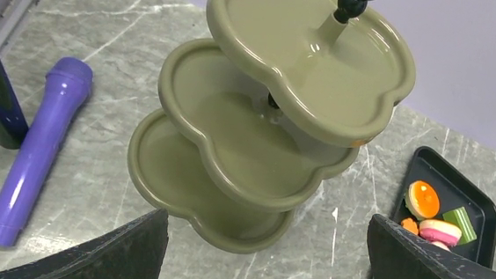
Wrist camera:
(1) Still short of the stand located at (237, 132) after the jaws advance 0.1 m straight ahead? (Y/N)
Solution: Y
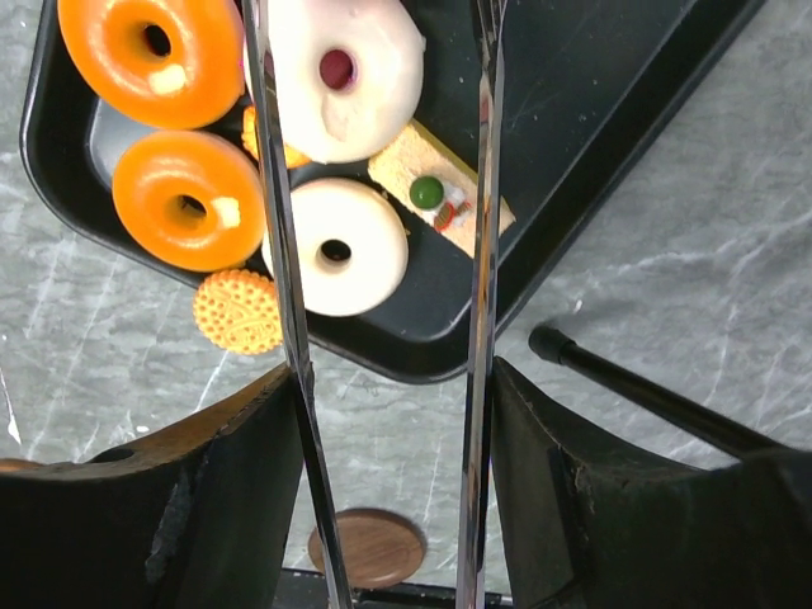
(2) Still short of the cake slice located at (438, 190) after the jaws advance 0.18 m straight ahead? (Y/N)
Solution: N
